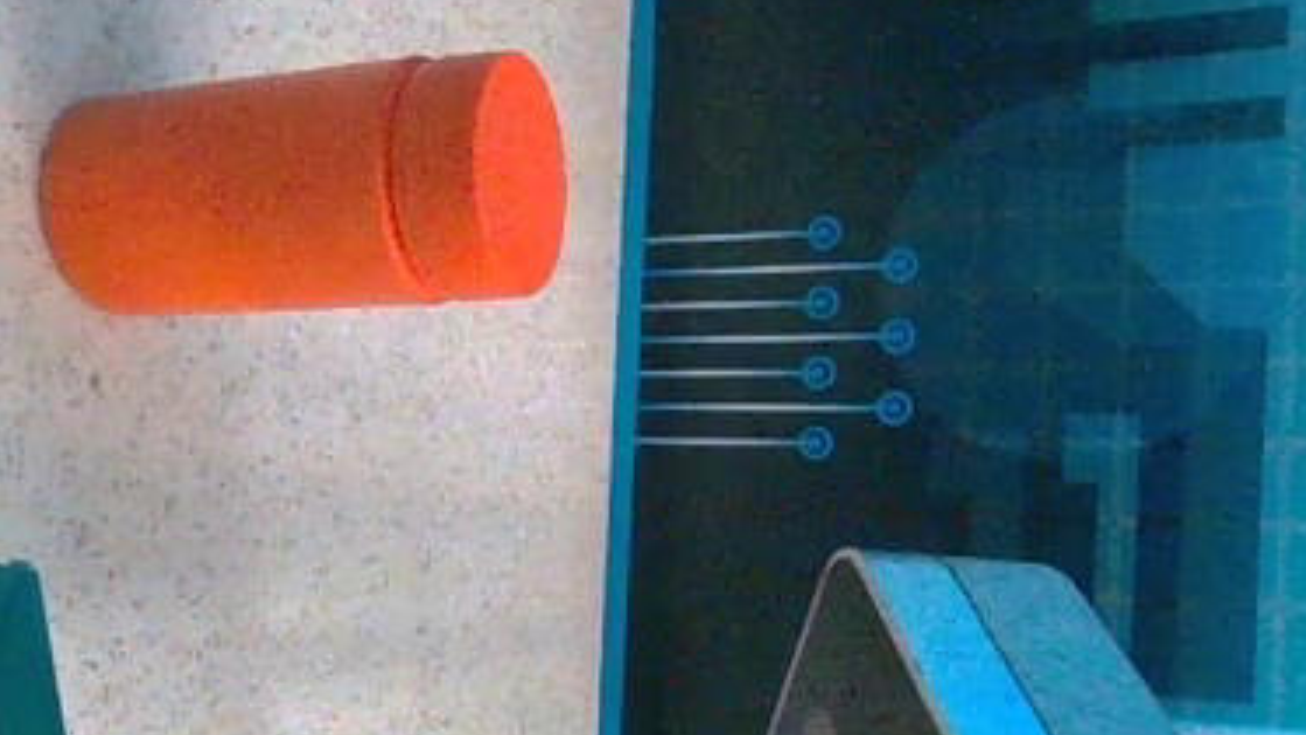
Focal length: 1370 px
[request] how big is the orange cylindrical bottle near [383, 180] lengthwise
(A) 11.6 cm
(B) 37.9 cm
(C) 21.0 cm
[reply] A
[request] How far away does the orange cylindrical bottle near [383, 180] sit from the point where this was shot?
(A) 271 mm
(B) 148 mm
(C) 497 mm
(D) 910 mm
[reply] A
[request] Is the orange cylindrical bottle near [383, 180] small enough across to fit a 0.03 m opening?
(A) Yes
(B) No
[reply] B
